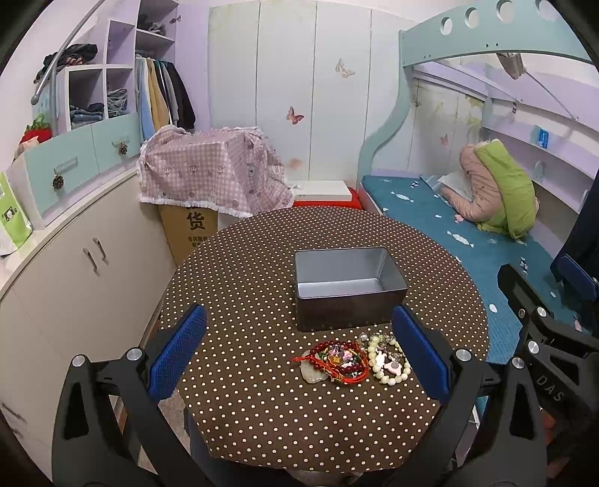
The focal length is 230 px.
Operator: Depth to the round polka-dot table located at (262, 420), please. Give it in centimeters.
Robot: 18.9 cm
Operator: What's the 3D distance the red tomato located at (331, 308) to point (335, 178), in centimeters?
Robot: This photo doesn't show any red tomato.
